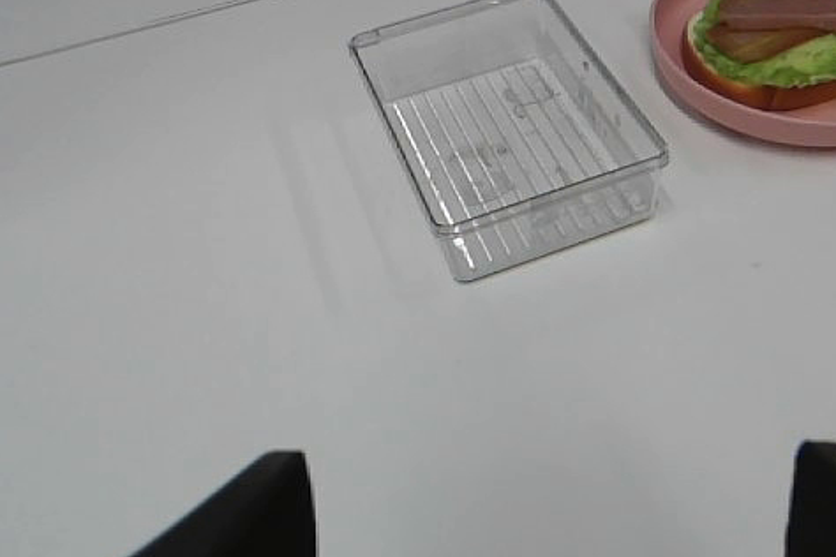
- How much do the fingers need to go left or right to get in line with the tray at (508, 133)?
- left by 0.7 in
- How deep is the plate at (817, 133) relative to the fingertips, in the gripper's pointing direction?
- 15.6 in
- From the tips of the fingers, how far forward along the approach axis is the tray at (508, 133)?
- 17.6 in
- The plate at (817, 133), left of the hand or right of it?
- right
